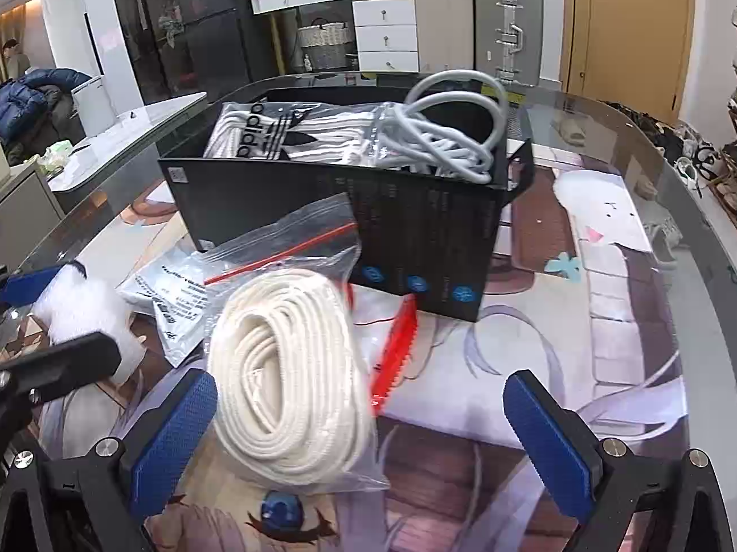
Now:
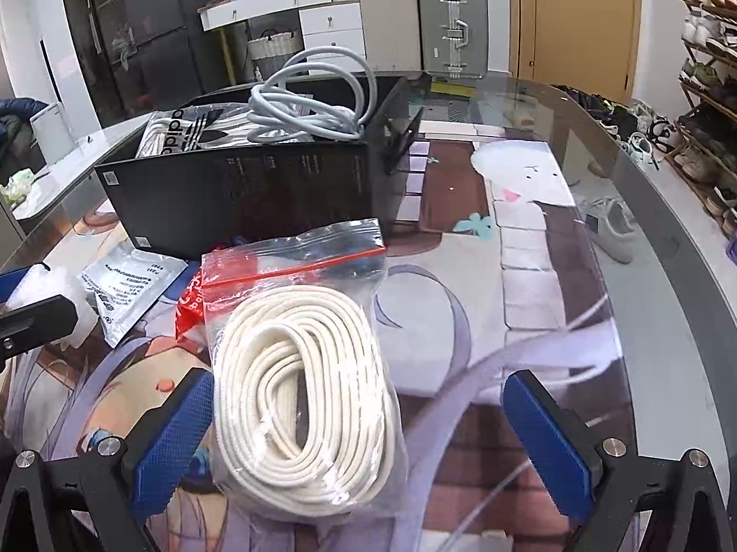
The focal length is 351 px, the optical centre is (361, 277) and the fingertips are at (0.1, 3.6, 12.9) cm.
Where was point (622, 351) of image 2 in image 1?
[686, 409]
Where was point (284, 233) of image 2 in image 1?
[385, 263]
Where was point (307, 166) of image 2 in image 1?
[433, 202]
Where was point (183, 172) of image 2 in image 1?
[273, 182]
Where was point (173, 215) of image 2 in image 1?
[250, 224]
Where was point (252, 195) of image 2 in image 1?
[357, 219]
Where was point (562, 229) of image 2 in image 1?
[641, 277]
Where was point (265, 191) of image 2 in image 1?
[374, 218]
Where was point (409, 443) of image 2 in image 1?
[505, 494]
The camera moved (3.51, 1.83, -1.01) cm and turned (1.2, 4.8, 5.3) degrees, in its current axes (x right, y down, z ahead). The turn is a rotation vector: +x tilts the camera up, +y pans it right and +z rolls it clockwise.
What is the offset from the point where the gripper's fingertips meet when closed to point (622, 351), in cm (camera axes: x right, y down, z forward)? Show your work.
In image 1: (686, 409)
Lens distortion: too large to triangulate
Estimated depth ≈ 13.0 cm
Right of the camera ≈ 12.4 cm
Down from the camera ≈ 3.6 cm
From the fingertips = (right, down, depth) − fingertips = (12.4, 3.6, 13.0) − (0.1, 3.6, 12.9) = (12.3, 0.0, 0.1) cm
Between the fingers? no
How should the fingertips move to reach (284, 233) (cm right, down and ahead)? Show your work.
In image 1: (385, 263)
Lens distortion: small
Without the rotation = (385, 263) rotated by (-1.2, -4.8, -5.3) degrees = (355, 270)
Parallax in x = 355 − 284 = 71 px
Pixels from centre = 355 − 361 = -6 px
Depth = (focal length × move right − pixels from centre × move ahead) ÷ parallax = (351 × 3.51 − (-6) × (-1.01)) ÷ 71 = (1232.01 − 6.06) ÷ 71 = 1225.95 ÷ 71 = 17.3 cm
Right of the camera = (x − centre x) × depth ÷ focal length = (284 − 361) × 17.3 ÷ 351 = -3.8 cm
Down from the camera = (y − centre y) × depth ÷ focal length = (233 − 277) × 17.3 ÷ 351 = -2.2 cm
From the fingertips = (right, down, depth) − fingertips = (-3.8, -2.2, 17.3) − (0.1, 3.6, 12.9) = (-3.9, -5.8, 4.4) cm
Between the fingers? no
